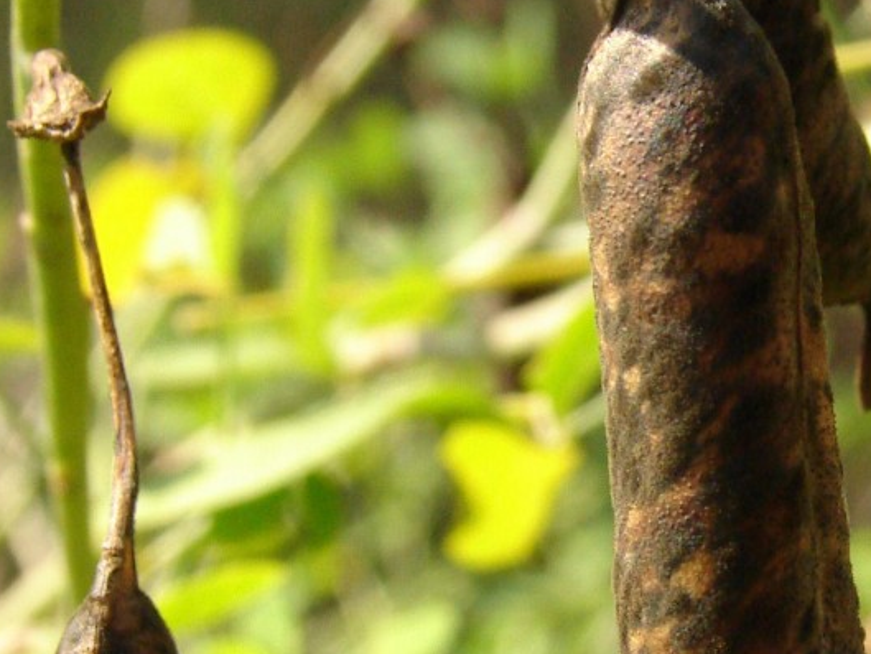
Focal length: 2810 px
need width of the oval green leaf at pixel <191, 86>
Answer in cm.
approximately 0.8 centimeters

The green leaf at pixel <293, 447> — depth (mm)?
approximately 152 millimeters

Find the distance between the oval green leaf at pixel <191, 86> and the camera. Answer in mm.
approximately 186 millimeters

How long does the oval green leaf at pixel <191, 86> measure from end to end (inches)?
approximately 0.4 inches

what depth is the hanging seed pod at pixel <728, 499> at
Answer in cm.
approximately 9.6 centimeters

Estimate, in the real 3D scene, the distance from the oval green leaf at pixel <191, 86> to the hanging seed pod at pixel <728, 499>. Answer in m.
approximately 0.100 meters

